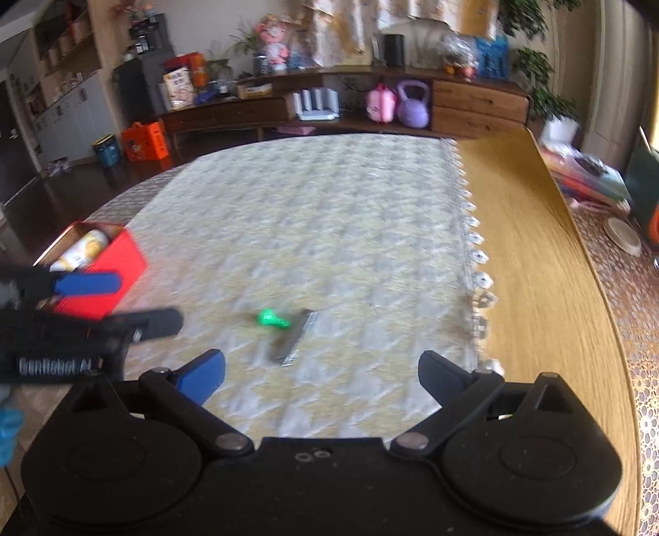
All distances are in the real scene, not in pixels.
* **est. distance the spot at (259, 186) to the spot at (271, 65):** 1708 mm
* **3D distance between the spot at (87, 390) and the spot at (368, 22):** 1897 mm
* **depth reading for the spot at (438, 158):** 480 mm
* **distance camera to the spot at (259, 186):** 461 mm
* **the spot at (87, 390) z distance from camera:** 65 mm
* **the spot at (522, 182) camera depth:** 405 mm
* **distance the spot at (438, 158) to the spot at (522, 182):** 154 mm
